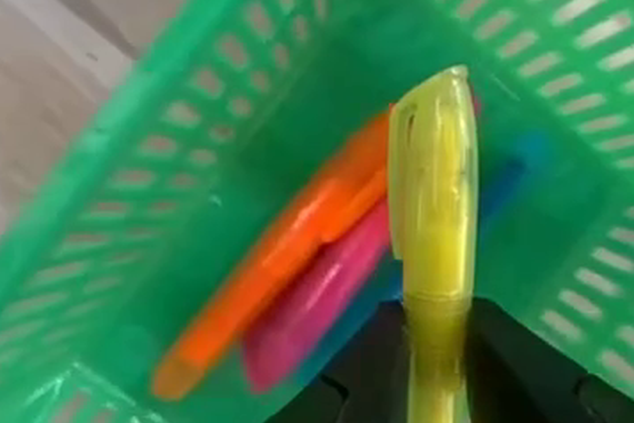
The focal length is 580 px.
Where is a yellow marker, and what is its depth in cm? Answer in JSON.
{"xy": [432, 167], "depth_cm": 9.4}
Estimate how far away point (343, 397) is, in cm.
6.9
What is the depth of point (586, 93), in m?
0.132
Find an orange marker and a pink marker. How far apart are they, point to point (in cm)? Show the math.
Orange marker: at (345, 189), depth ~ 13.3 cm
Pink marker: at (281, 338), depth ~ 13.8 cm
Difference in the image plane ~ 3.9 cm
Depth difference = 13.8 - 13.3 = 0.5 cm
Total distance = sqrt(difference in the image plane**2 + depth difference**2) = sqrt(3.9**2 + 0.5**2) = 3.9 cm
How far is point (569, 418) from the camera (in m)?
0.063
